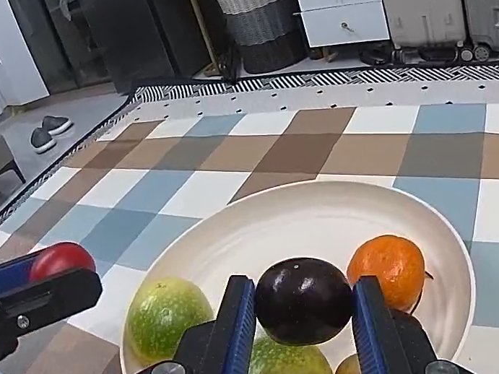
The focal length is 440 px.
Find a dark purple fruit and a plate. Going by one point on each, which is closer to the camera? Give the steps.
Dark purple fruit: at (302, 299), depth: about 12.5 cm
Plate: at (318, 203), depth: about 39.4 cm
Depths: 12.5 < 39.4
Answer: dark purple fruit
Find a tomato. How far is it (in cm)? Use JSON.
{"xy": [61, 258], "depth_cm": 15.9}
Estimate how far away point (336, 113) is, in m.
0.571
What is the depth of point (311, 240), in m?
0.374
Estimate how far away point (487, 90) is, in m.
1.733
